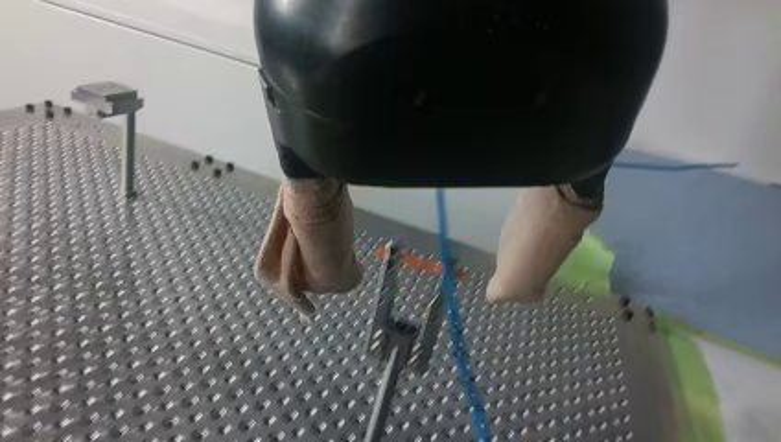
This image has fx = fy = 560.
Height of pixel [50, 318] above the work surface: 0.0 cm.
